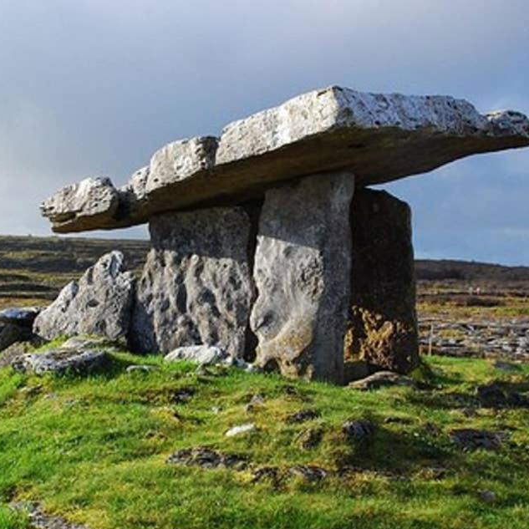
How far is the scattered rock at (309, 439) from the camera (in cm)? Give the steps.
Edge pixels: (297, 444), (324, 430)
Actual span ≈ 36.3 cm
Apparent span = sqrt((324 - 297)^2 + (444 - 430)^2) = 30 px
Focal length ≈ 850 px
Depth = focal length * actual span / apparent span = 850 * 36.3 / 30 = 1028.5 cm
